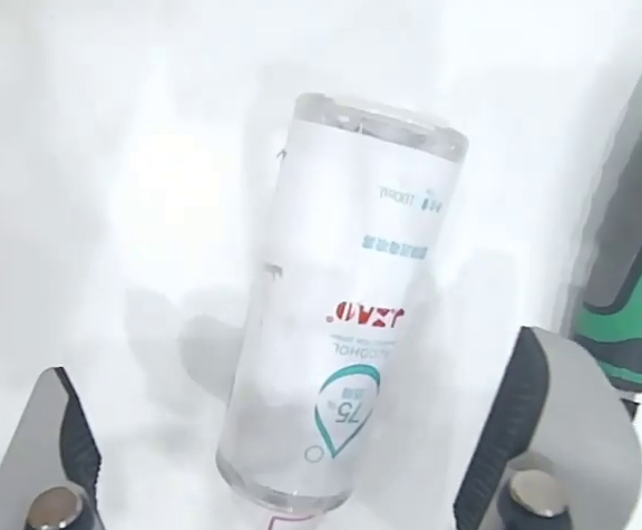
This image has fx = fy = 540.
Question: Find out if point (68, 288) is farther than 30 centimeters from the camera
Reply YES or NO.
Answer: NO.

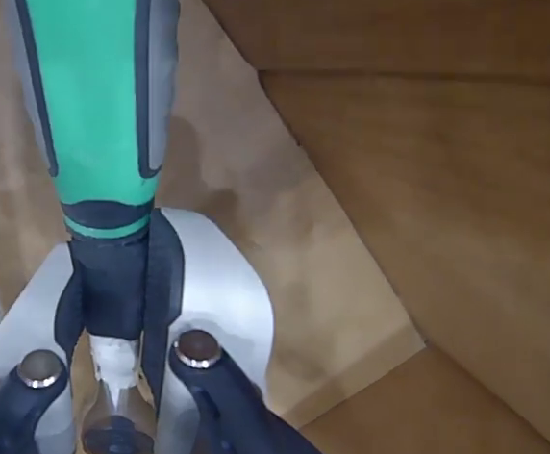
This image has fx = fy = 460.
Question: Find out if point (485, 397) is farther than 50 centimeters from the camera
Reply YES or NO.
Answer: NO.

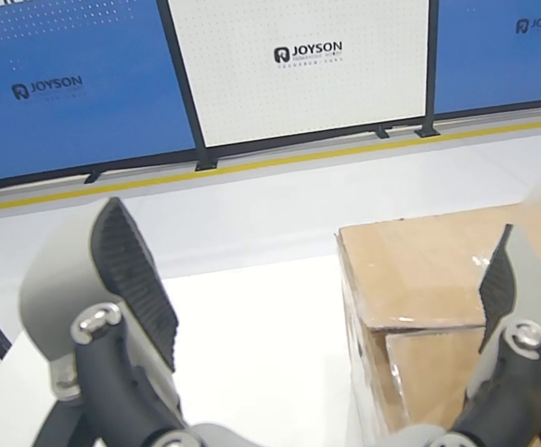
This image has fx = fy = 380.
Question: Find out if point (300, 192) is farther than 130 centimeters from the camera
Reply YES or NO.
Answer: YES.

